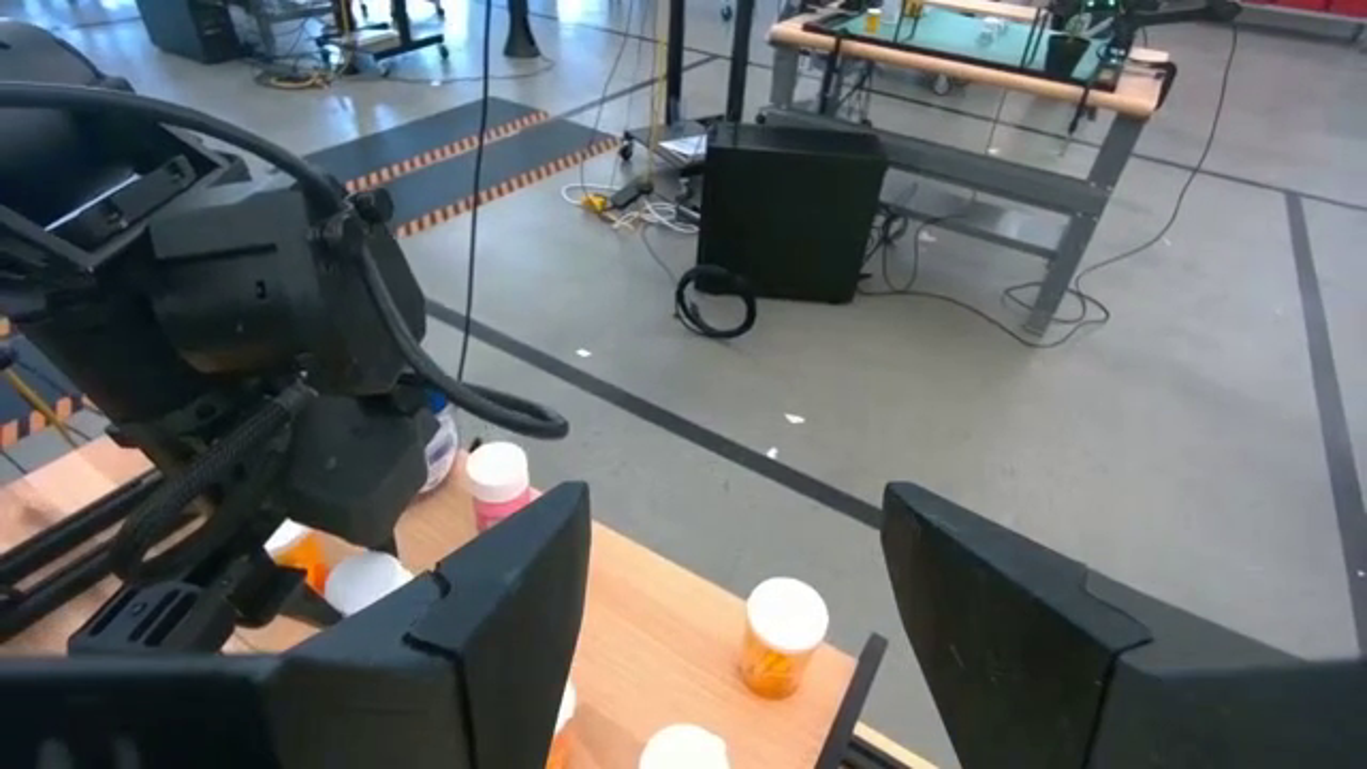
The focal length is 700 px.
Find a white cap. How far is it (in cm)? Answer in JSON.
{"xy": [784, 607], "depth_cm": 39.4}
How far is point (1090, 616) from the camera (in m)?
0.065
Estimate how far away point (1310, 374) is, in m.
2.426
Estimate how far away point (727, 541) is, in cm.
174.2
